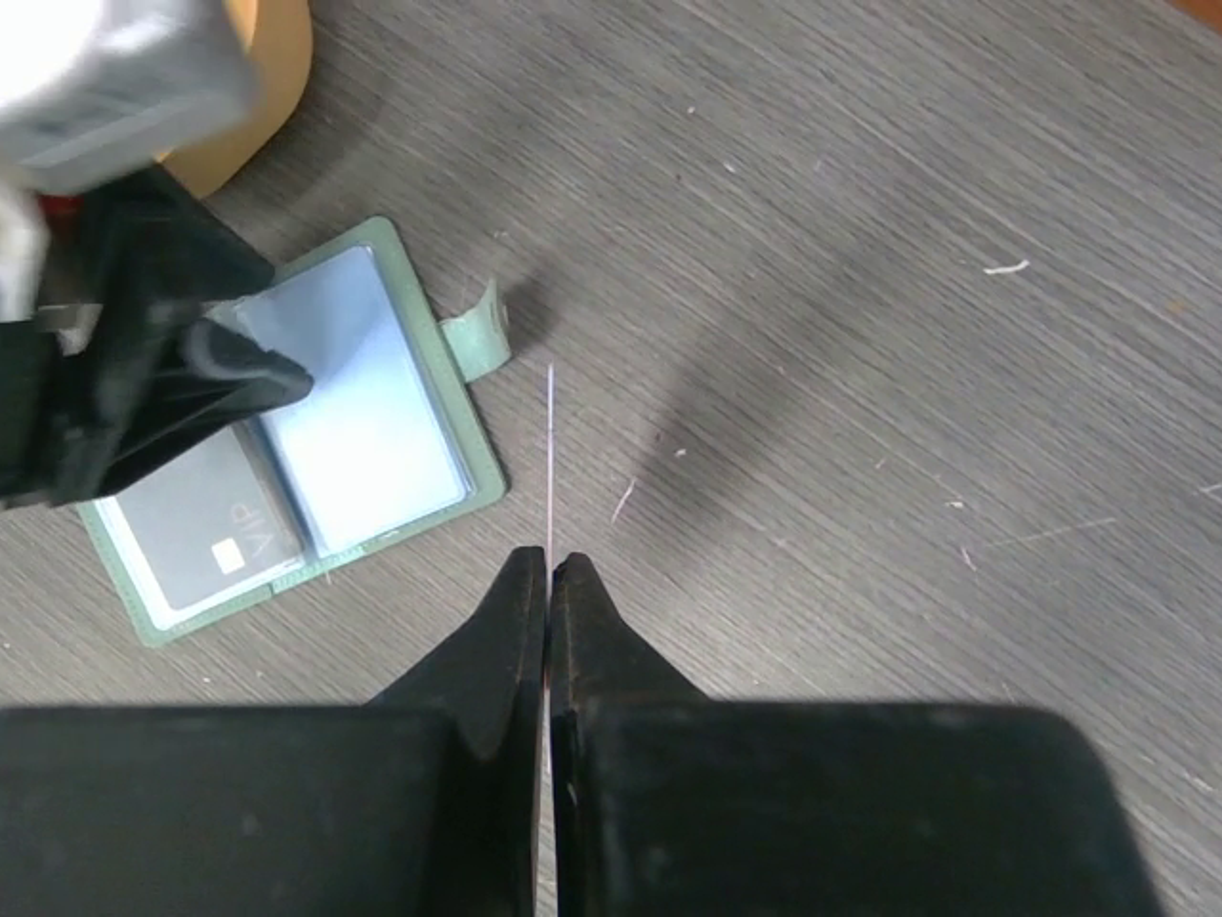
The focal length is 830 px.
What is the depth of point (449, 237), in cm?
27.8
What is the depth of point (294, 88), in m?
0.270
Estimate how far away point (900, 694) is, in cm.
26.9
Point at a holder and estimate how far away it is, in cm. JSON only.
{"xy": [298, 440], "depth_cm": 29.0}
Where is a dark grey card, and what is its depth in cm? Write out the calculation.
Pixel: (212, 526)
Opposite edges: (142, 554), (273, 488)
Apparent size = √((273 − 142)² + (554 − 488)²) = 147 px
Real size ≈ 5.3 cm
Distance from the camera = focal length × real size / apparent size = 830 × 5.3 / 147 = 29.9 cm
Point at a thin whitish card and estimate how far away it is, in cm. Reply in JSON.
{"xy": [550, 449], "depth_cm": 28.1}
